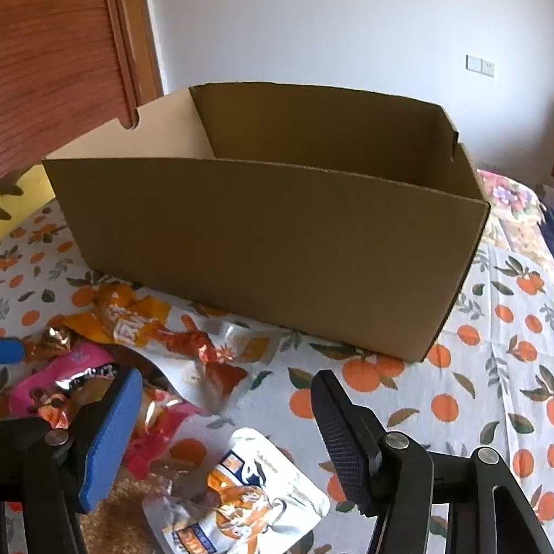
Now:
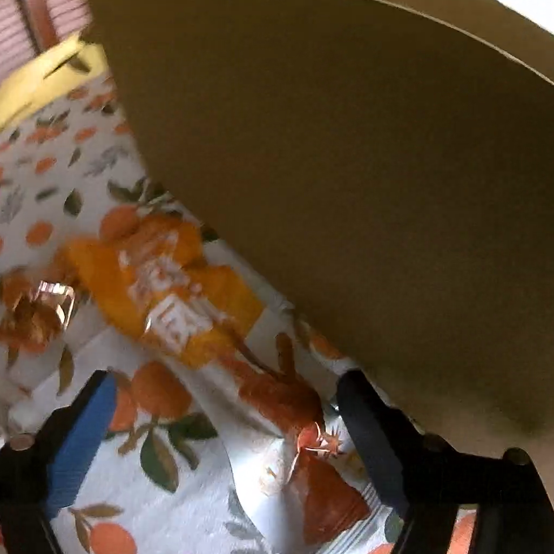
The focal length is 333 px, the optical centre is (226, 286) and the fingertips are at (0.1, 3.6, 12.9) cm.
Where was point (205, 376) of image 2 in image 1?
[148, 348]
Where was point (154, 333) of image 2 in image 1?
[118, 340]
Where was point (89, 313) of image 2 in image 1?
[80, 344]
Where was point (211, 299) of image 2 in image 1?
[142, 315]
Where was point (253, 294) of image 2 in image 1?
[165, 302]
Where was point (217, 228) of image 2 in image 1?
[141, 280]
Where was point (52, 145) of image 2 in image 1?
[15, 268]
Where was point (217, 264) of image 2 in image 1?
[142, 297]
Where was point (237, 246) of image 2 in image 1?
[151, 284]
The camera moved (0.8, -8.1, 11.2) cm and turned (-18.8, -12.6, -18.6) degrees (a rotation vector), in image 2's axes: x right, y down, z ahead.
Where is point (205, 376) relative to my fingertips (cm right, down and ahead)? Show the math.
In image 1: (148, 348)
Lens distortion: small
With the camera's turn undone = (148, 348) rotated by (18.8, 12.6, 18.6) degrees = (224, 223)
Parallax in y = 223 - 376 = -153 px
Pixels from centre = 223 - 286 = -63 px
Depth = (focal length × move down - pixels from centre × move ahead) / parallax = (333 × (-8.1) - (-63) × 11.2) / (-153) = (-2697.3 - (-705.6)) / (-153) = -1991.7 / (-153) = 13.0 cm
Right of the camera = (x - centre x) × depth / focal length = (205 - 226) × 13.0 / 333 = -0.8 cm
Down from the camera = (y - centre y) × depth / focal length = (376 - 286) × 13.0 / 333 = 3.5 cm
Offset = (right, down, depth) - fingertips = (-0.8, 3.5, 13.0) - (0.1, 3.6, 12.9) = (-0.9, -0.1, 0.1) cm
If I closed now, would that point be between the fingertips? yes
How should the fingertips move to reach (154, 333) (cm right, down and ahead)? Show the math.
In image 1: (118, 340)
Lens distortion: small
With the camera's turn undone = (118, 340) rotated by (18.8, 12.6, 18.6) degrees = (200, 207)
Parallax in y = 207 - 333 = -126 px
Pixels from centre = 207 - 286 = -79 px
Depth = (focal length × move down - pixels from centre × move ahead) / parallax = (333 × (-8.1) - (-79) × 11.2) / (-126) = (-2697.3 - (-884.8)) / (-126) = -1812.5 / (-126) = 14.4 cm
Right of the camera = (x - centre x) × depth / focal length = (154 - 226) × 14.4 / 333 = -3.1 cm
Down from the camera = (y - centre y) × depth / focal length = (333 - 286) × 14.4 / 333 = 2.0 cm
Offset = (right, down, depth) - fingertips = (-3.1, 2.0, 14.4) - (0.1, 3.6, 12.9) = (-3.2, -1.6, 1.5) cm
If I closed now, would that point be between the fingertips? no
